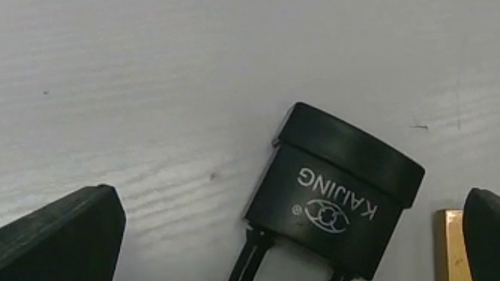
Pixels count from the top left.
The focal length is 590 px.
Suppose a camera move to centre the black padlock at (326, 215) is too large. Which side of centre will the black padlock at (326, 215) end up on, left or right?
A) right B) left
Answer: B)
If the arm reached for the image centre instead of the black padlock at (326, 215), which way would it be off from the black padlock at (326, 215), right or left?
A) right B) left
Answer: B)
